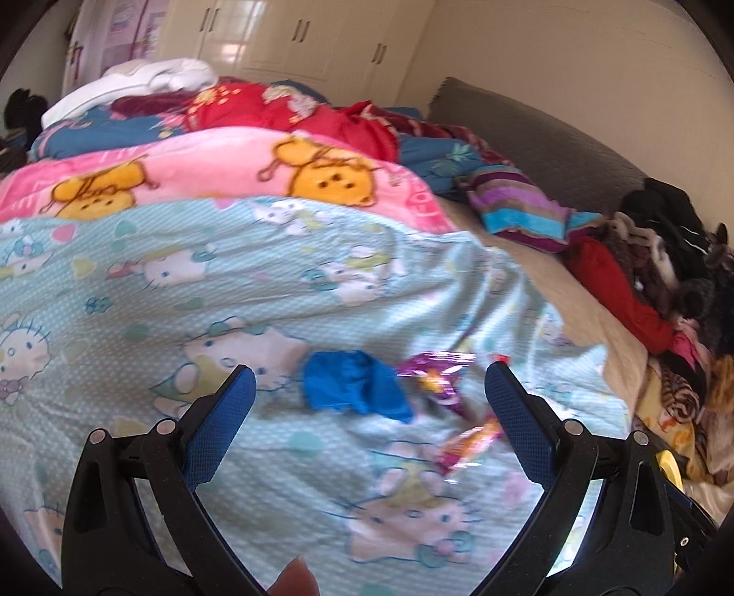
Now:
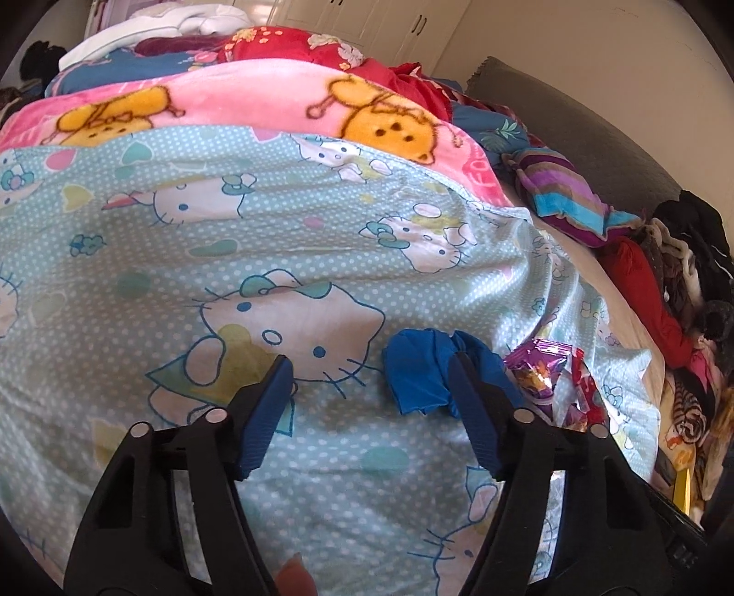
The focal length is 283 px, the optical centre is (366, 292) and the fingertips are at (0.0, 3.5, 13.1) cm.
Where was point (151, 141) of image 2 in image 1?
[135, 218]
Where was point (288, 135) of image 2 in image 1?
[243, 200]
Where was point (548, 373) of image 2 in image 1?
[443, 378]
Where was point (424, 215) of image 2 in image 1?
[357, 256]
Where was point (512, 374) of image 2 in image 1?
[406, 380]
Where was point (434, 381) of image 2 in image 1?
[338, 387]
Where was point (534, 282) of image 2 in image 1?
[463, 300]
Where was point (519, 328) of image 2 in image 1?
[434, 344]
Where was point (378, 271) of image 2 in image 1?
[309, 310]
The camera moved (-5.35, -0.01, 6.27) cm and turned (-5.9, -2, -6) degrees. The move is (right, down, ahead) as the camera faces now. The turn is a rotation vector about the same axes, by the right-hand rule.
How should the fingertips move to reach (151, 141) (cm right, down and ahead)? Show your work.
In image 1: (135, 218)
Lens distortion: too large to triangulate
Estimated depth ≈ 17.6 cm
Right of the camera ≈ -20.0 cm
Down from the camera ≈ -14.0 cm
Offset = (right, down, depth) − fingertips = (-20.0, -14.0, 17.6) − (0.0, 3.5, 13.1) = (-20.0, -17.5, 4.5) cm
Would closing now pinch that exact spot? no
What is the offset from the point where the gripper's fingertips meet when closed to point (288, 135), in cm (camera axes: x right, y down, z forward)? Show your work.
In image 1: (243, 200)
Lens distortion: too large to triangulate
Estimated depth ≈ 26.7 cm
Right of the camera ≈ -8.6 cm
Down from the camera ≈ -17.1 cm
Offset = (right, down, depth) − fingertips = (-8.6, -17.1, 26.7) − (0.0, 3.5, 13.1) = (-8.6, -20.6, 13.6) cm
Would closing now pinch that exact spot? no
